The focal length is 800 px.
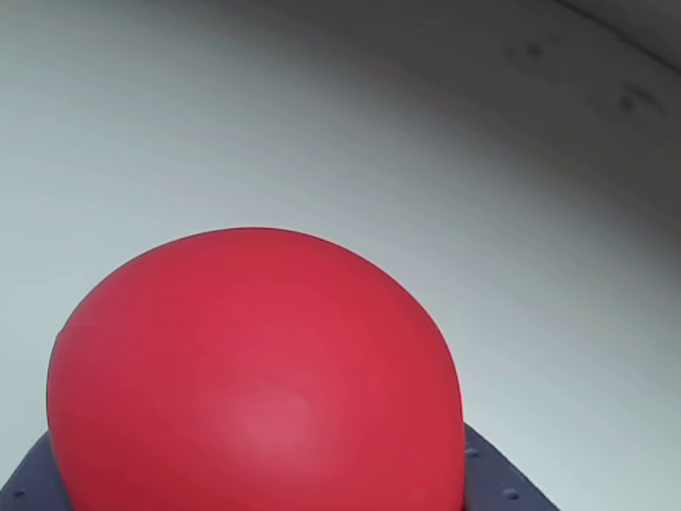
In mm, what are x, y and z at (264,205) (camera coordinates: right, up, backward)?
(-23, 15, -237)

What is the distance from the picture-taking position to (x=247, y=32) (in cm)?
26.9

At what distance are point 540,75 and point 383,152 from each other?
63mm

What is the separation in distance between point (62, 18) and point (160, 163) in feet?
0.300

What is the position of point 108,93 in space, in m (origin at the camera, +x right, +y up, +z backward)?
(-0.080, 0.057, -0.259)

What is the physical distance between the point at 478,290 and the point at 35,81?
17.4 cm

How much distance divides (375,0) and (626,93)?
0.095 metres

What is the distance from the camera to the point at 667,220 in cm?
23.0

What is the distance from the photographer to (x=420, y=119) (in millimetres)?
248

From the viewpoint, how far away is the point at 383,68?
0.258 metres

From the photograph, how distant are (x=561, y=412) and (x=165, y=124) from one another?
152mm

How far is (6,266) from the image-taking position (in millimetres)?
231

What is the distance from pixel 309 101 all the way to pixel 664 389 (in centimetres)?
14.2

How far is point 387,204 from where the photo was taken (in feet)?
0.771

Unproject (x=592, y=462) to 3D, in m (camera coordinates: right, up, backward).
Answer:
(0.068, -0.056, -0.200)

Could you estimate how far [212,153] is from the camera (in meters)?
0.245

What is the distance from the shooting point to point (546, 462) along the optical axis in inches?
7.90

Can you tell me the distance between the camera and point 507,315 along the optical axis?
0.717ft
